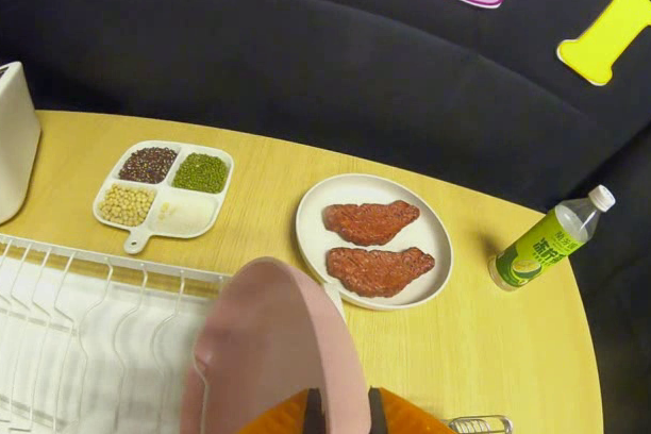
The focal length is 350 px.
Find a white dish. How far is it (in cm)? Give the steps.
Location: (348, 188)
Opposite edges: (296, 216), (451, 268)
Size in the image = √((451 − 296)² + (268 − 216)²) = 163 px
Real size ≈ 20.6 cm
Distance = focal length × real size ÷ size in the image = 350 × 20.6 ÷ 163 = 44.2 cm
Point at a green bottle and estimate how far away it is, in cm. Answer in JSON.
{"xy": [566, 228], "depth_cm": 35.2}
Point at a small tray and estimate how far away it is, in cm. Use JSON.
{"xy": [168, 196], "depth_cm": 37.6}
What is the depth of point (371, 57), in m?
0.443
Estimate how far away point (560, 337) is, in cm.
44.3
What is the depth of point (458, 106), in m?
0.530
